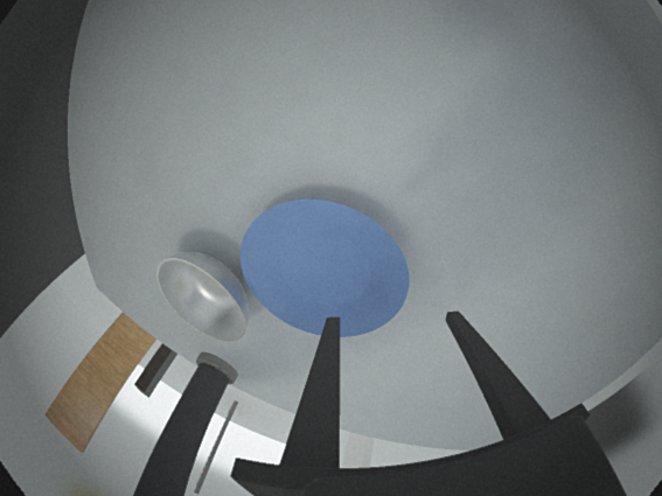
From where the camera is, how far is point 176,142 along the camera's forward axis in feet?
0.640

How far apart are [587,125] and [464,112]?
0.121 meters

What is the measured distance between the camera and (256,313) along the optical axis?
0.301 meters

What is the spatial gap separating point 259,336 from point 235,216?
18.7 cm

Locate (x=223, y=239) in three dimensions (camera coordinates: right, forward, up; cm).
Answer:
(-11.3, 24.6, 0.8)

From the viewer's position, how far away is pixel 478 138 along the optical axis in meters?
0.145

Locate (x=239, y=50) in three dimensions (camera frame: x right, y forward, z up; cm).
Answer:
(-7.2, 14.2, 15.2)

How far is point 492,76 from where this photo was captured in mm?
118

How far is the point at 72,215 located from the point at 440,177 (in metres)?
0.784

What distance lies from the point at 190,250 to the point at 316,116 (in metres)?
0.213

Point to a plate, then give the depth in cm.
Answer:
[323,266], 23.1 cm

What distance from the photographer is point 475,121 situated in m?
0.140

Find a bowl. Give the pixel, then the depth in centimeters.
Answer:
[204,294], 29.5 centimeters

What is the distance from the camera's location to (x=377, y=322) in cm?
23.6

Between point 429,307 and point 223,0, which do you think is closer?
point 223,0

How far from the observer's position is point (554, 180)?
0.141 metres

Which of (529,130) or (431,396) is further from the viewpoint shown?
(431,396)

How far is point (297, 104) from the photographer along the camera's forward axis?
0.161 meters
